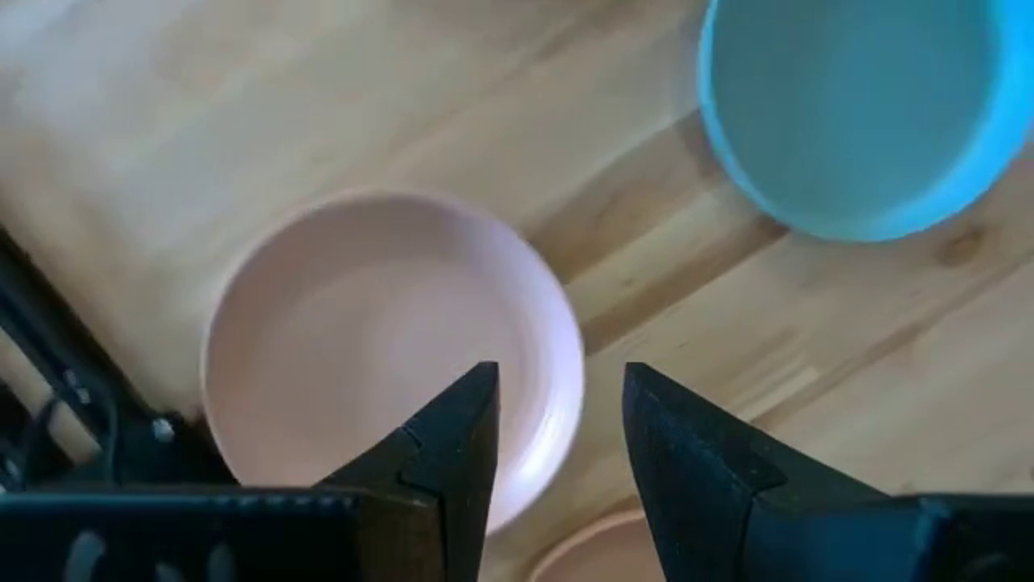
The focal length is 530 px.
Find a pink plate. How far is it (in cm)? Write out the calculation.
Pixel: (393, 290)
Edge pixels: (214, 316), (582, 387)
Size in the image = √((582 − 214)² + (387 − 316)²) = 375 px
Physical size ≈ 19.3 cm
Depth = focal length × physical size ÷ size in the image = 530 × 19.3 ÷ 375 = 27.3 cm
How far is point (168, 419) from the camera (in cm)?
27.1
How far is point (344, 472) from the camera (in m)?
0.062
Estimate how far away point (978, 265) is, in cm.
31.1
